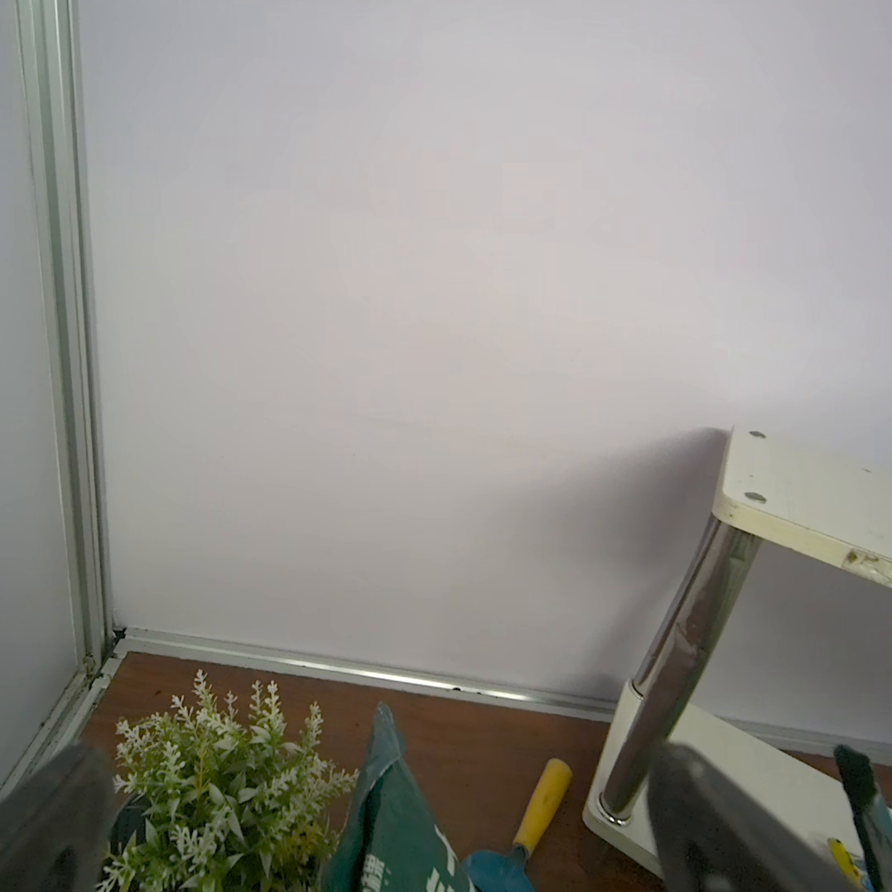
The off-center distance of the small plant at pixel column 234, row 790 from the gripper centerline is 7 centimeters left.
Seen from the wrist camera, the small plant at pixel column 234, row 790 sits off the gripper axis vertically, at 22 centimeters down.
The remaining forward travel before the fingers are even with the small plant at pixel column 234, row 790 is 13 centimeters.
